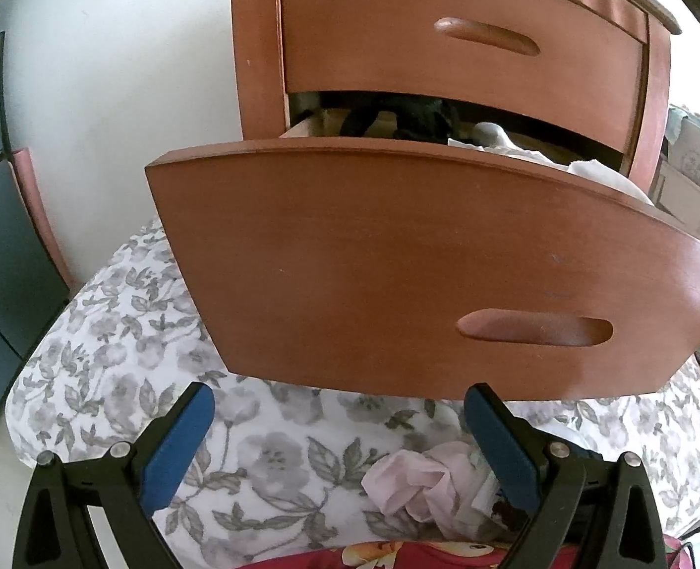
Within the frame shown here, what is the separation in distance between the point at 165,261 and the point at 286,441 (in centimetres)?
39.1

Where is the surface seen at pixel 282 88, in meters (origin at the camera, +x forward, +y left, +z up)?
(0.219, 0.056, 0.171)

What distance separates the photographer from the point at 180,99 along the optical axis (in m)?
0.565

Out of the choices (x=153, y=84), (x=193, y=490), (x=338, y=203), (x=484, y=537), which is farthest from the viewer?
(x=153, y=84)

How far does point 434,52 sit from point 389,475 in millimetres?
337

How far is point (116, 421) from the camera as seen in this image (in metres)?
0.240

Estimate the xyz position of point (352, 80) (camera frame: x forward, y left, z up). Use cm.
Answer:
(21.3, -0.4, 17.1)

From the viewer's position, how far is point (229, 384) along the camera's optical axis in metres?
0.291

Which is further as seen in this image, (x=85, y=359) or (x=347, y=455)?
(x=85, y=359)

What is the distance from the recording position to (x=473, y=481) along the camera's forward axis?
0.167m

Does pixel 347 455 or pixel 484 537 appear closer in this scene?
pixel 484 537

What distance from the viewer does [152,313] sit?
0.366 metres

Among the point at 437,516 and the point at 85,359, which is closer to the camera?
the point at 437,516

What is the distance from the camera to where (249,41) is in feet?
0.611

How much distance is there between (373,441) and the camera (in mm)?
250

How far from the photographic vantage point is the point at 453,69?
19.2cm

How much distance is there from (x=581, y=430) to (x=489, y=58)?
1.246 ft

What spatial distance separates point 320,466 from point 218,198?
232 millimetres

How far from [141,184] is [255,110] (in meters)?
0.772

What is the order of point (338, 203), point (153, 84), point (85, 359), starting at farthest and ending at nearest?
1. point (153, 84)
2. point (85, 359)
3. point (338, 203)

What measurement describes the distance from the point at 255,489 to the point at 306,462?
52 millimetres

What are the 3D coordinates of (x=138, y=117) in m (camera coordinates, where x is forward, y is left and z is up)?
(0.593, 0.573, 0.470)

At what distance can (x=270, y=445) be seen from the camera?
0.243m
